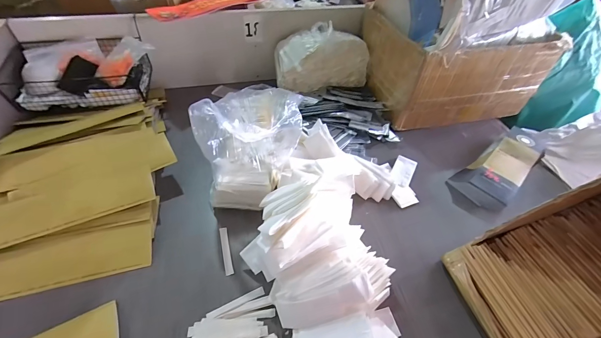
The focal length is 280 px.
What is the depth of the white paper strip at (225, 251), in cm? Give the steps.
Endpoints: (222, 227), (230, 275)
Actual span ≈ 8.6 cm
Apparent span = √((230 - 222)² + (275 - 227)²) = 49 px
Depth = focal length × actual span / apparent span = 280 × 8.6 / 49 = 49.1 cm
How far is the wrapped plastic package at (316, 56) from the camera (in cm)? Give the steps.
Endpoints: (274, 56), (369, 56)
Actual span ≈ 26.9 cm
Apparent span = 369 - 274 = 95 px
Depth = focal length × actual span / apparent span = 280 × 26.9 / 95 = 79.3 cm
